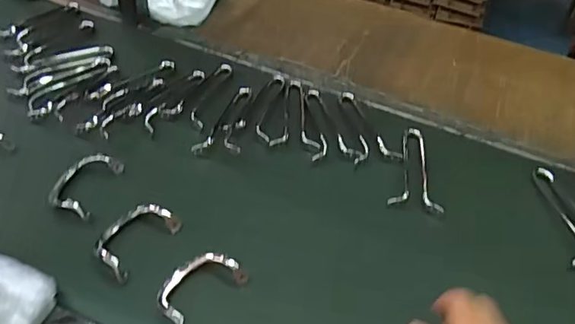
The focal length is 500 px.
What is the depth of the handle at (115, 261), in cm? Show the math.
Edges: (106, 265), (166, 208)
Actual span ≈ 9.7 cm
Span in pixels = √((166 − 106)² + (265 − 208)²) = 83 px
Depth = focal length × actual span / span in pixels = 500 × 9.7 / 83 = 58.4 cm
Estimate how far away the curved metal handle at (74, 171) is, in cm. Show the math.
Edges: (105, 155), (65, 209)
Actual span ≈ 8.7 cm
Span in pixels = √((105 − 65)² + (209 − 155)²) = 67 px
Depth = focal length × actual span / span in pixels = 500 × 8.7 / 67 = 64.9 cm
